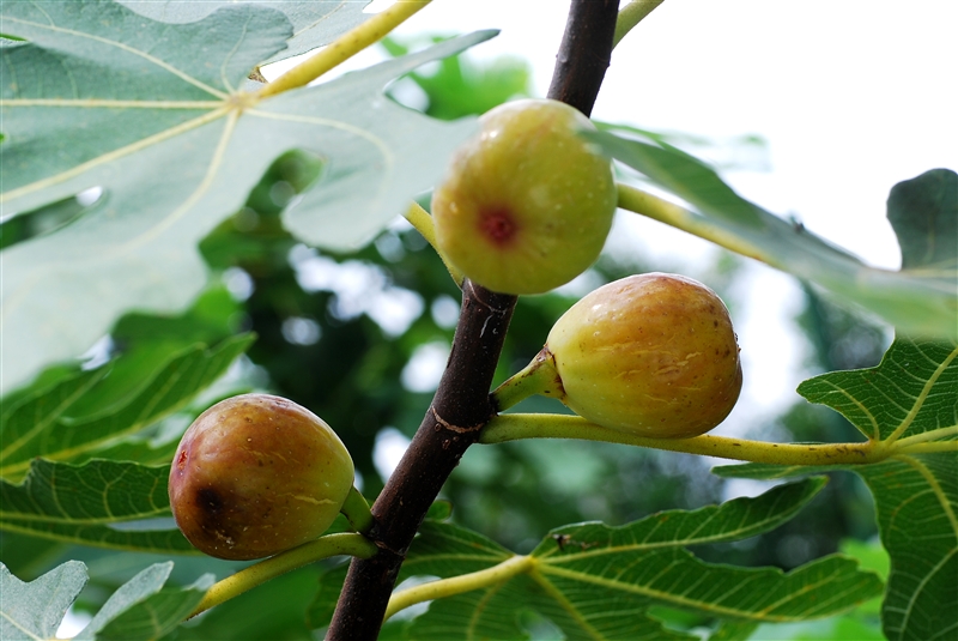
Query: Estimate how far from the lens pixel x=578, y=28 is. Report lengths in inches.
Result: 12.4 in
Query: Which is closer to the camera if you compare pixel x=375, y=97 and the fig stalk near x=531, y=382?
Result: Pixel x=375, y=97
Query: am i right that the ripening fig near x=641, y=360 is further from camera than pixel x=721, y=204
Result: Yep
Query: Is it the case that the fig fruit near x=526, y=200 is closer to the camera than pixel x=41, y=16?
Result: Yep
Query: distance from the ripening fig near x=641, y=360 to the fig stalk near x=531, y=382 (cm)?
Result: 3.0 cm
